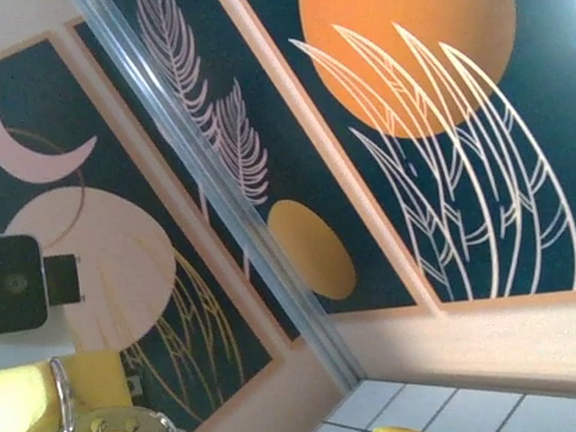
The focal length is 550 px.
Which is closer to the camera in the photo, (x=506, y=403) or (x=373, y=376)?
(x=506, y=403)

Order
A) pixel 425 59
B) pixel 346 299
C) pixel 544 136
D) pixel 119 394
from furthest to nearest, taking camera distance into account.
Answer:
1. pixel 346 299
2. pixel 425 59
3. pixel 544 136
4. pixel 119 394

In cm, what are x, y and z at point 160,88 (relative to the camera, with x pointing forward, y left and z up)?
(86.5, 20.1, 19.8)

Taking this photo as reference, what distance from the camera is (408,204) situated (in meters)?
0.64

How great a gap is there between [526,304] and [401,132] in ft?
0.73

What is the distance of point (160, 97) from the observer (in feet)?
2.84

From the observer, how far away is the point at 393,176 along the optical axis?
63.5cm

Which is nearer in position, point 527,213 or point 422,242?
point 527,213

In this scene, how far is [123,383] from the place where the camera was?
16.9 centimetres

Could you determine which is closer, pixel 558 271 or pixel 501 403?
pixel 558 271

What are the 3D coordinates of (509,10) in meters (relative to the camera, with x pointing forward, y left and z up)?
(0.452, -0.171, 0.158)

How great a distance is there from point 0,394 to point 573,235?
504 millimetres

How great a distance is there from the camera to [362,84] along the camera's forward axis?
0.59 meters

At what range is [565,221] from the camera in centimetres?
51.4

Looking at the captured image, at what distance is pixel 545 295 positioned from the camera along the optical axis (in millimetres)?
574

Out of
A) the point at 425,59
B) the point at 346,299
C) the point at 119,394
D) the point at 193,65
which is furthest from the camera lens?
the point at 346,299

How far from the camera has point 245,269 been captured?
2.946 ft

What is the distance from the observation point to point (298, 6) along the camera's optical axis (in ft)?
1.96

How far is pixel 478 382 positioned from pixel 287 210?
1.152 ft

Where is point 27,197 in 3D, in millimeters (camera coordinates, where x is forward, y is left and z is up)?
(759, 370, 26)

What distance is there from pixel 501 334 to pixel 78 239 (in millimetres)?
574

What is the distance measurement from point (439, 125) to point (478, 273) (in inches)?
6.99

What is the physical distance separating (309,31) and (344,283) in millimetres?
373
